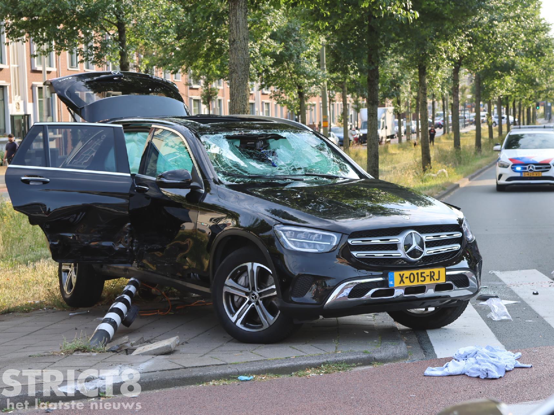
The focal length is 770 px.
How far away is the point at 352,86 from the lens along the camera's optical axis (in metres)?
41.0

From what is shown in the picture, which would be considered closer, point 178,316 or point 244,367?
point 244,367

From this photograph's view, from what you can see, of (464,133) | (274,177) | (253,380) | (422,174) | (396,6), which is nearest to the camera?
(253,380)

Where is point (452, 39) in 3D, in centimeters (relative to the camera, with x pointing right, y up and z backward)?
(476, 456, -2101)

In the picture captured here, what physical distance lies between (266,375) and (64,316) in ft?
10.4

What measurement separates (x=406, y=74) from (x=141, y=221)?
36.9 metres

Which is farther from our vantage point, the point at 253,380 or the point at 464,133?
the point at 464,133

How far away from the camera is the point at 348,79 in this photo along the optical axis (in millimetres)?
20882

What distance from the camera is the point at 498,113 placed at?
190 feet

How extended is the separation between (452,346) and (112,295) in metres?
4.09

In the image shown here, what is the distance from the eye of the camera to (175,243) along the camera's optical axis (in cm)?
680

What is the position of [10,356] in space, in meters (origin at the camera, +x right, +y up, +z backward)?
(-2.07, -1.16, -5.99)

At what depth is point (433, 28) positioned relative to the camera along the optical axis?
17.4 m

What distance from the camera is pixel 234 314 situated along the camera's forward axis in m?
6.14

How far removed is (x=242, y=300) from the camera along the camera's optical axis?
6158 millimetres

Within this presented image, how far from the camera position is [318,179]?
22.6 ft

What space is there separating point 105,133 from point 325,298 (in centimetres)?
275

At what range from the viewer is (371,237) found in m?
5.77

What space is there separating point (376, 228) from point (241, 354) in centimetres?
138

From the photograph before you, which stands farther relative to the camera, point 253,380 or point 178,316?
point 178,316

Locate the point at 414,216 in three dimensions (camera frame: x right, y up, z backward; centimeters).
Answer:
(107, -7, -602)

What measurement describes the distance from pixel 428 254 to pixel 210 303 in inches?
111

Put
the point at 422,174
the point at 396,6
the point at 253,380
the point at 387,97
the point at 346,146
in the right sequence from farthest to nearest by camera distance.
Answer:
the point at 387,97
the point at 346,146
the point at 422,174
the point at 396,6
the point at 253,380
